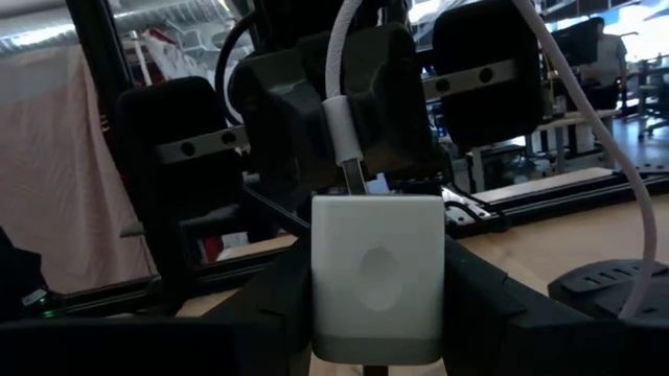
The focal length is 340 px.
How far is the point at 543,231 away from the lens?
0.446 metres

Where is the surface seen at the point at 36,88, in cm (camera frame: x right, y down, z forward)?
(-156.7, -52.6, 174.1)

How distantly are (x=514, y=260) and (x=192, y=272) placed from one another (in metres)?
0.419

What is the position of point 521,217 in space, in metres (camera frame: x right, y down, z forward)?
(0.261, 0.040, 0.478)

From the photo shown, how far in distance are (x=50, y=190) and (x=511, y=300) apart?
2342mm

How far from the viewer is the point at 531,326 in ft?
0.184

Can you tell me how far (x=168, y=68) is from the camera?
1.961 meters

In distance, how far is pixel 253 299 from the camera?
6.4 cm

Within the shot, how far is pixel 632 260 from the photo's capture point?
290 millimetres

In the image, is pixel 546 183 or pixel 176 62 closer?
pixel 546 183

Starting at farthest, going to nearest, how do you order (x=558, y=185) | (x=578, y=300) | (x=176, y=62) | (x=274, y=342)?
(x=176, y=62)
(x=558, y=185)
(x=578, y=300)
(x=274, y=342)

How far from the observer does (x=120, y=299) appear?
1.554 ft

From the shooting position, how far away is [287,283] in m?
0.071

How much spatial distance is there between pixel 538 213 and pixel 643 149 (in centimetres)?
414.4

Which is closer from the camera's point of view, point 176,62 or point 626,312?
point 626,312

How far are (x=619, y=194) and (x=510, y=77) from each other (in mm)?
458

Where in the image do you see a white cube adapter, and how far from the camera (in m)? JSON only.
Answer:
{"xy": [377, 277], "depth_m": 0.076}

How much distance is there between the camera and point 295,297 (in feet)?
0.218
